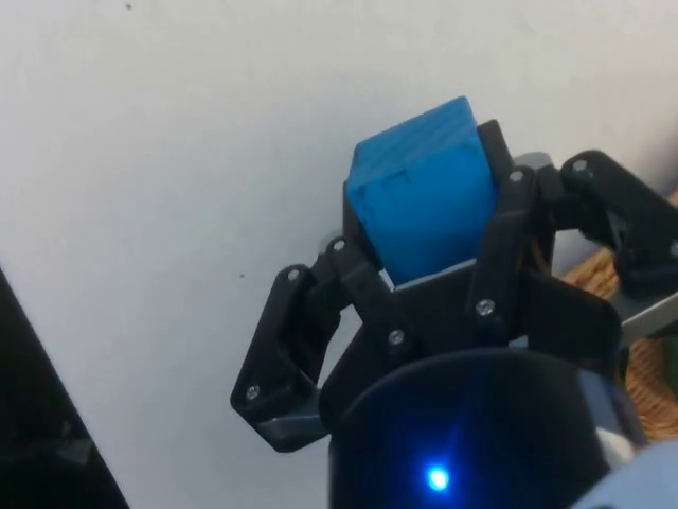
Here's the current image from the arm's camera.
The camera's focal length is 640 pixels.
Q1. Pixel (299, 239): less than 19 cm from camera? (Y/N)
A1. N

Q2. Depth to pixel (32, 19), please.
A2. 39.7 cm

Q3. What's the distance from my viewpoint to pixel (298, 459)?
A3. 52.9 cm

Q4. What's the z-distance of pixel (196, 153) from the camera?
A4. 42.2 cm

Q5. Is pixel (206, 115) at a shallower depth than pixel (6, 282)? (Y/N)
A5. Y

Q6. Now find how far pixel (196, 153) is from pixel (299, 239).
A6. 8.8 cm

